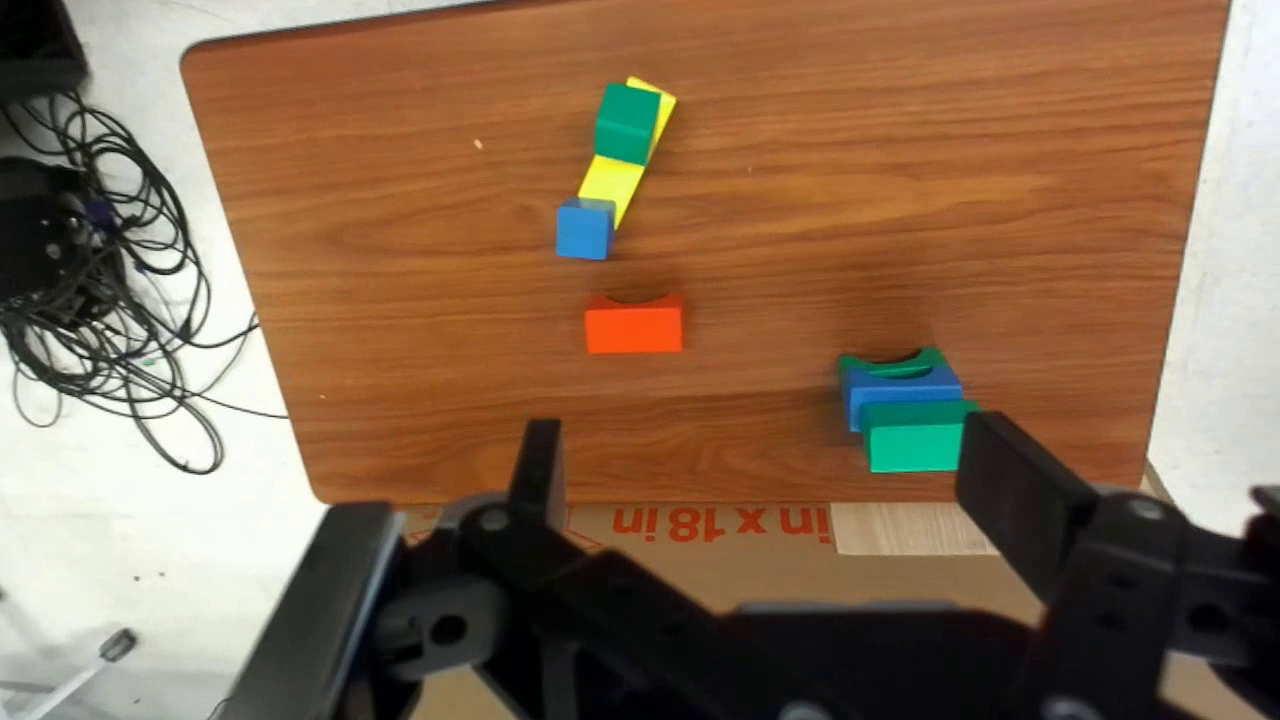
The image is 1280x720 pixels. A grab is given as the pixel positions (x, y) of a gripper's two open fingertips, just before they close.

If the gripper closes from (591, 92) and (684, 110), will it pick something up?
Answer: Yes

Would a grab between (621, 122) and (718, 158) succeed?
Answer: No

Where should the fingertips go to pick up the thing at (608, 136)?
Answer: [[588, 111], [678, 135]]

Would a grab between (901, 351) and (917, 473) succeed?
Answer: Yes

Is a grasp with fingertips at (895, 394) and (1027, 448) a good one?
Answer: No

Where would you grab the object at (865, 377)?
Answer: [[821, 411], [972, 418]]

